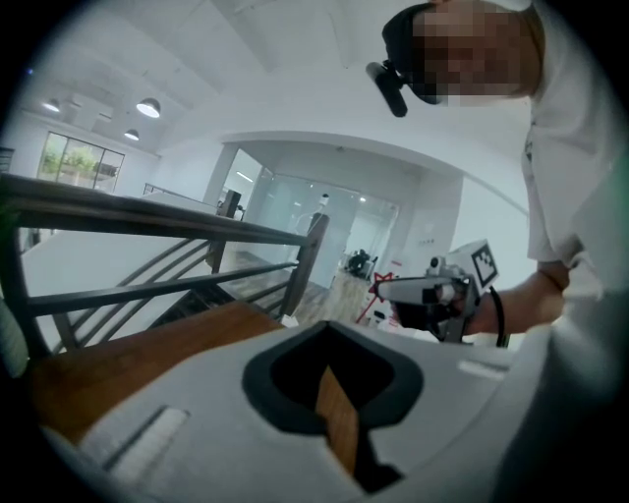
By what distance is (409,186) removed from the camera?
297.3 centimetres

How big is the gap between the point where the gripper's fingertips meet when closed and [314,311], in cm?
221.6

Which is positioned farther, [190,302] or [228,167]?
[228,167]

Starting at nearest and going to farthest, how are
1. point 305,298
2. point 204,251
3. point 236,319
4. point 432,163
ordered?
point 236,319 < point 432,163 < point 204,251 < point 305,298

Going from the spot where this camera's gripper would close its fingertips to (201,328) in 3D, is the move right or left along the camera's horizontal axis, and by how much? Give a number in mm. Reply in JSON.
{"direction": "left", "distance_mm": 343}

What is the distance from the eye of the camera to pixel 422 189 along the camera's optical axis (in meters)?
2.671

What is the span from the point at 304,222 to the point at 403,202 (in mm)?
2399

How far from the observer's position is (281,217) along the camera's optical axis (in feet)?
12.514

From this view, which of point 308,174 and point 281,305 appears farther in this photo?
point 308,174

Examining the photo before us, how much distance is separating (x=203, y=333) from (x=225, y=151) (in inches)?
132.31

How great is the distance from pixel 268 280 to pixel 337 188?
2.598m

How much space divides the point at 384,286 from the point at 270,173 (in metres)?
4.478

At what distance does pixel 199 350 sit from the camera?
0.853 ft

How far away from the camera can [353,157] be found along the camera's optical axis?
323.2 centimetres

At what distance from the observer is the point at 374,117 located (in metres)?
1.232

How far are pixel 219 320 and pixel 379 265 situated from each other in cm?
336.4

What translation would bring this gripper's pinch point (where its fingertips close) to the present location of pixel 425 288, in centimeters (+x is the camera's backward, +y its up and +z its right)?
(-5.9, 0.1, 13.2)

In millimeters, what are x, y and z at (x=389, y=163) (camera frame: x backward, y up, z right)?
(-3035, 2026, 1662)

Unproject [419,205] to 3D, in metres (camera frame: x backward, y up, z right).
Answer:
(-2.603, 0.871, 2.013)

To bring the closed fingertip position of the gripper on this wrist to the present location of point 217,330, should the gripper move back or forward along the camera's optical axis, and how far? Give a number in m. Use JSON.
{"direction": "forward", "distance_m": 0.240}

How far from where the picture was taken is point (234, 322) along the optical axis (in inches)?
16.14

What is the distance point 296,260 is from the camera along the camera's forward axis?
1209 millimetres

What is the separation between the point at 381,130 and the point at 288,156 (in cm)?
315.3

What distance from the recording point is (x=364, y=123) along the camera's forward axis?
1267 millimetres

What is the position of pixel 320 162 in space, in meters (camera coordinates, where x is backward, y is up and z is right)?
(-3.442, 2.191, 0.035)

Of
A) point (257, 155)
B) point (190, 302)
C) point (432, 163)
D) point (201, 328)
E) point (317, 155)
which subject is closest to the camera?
point (201, 328)

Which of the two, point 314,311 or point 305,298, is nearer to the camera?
point 314,311
